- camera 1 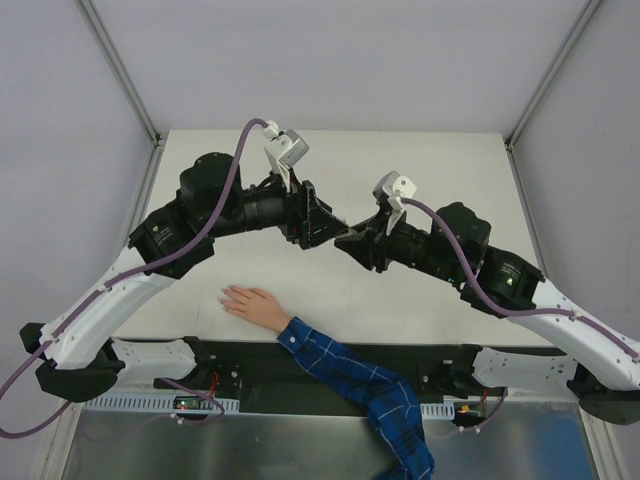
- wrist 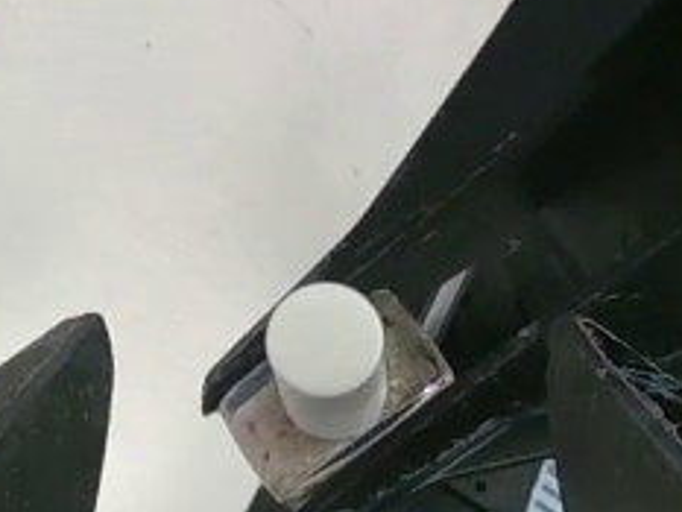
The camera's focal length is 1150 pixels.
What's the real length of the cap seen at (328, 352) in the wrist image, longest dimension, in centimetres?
2.5 cm.
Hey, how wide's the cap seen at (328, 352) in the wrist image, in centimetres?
1.7 cm.
